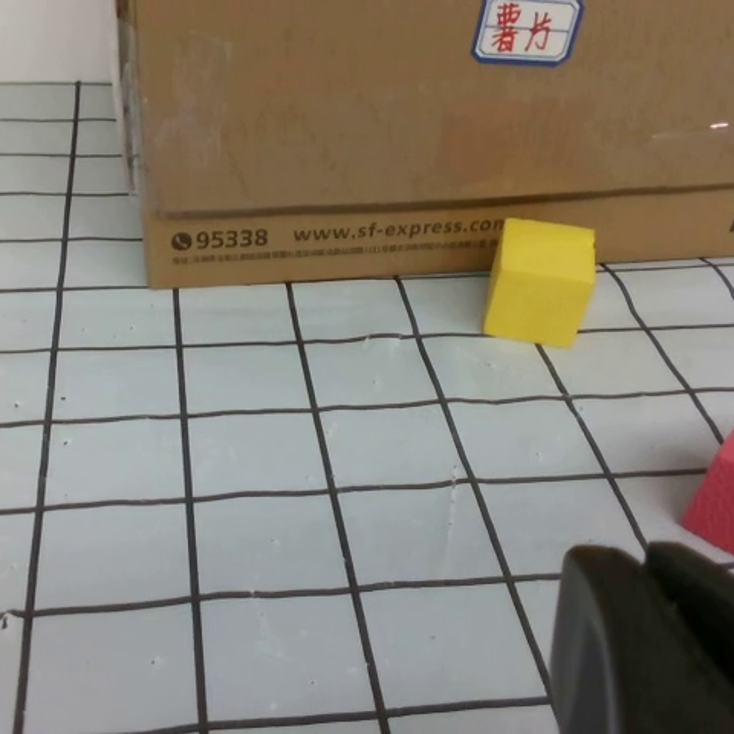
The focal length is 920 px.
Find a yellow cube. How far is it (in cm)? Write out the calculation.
Pixel: (539, 279)
Opposite edges: (530, 342), (552, 223)
Span in the image = √((552 - 530)² + (342 - 223)²) = 121 px
Physical span ≈ 4.9 cm
Depth = focal length · physical span / span in the image = 920 · 4.9 / 121 = 37.3 cm
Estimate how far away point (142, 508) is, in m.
0.302
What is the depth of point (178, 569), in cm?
28.4
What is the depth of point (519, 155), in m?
0.367
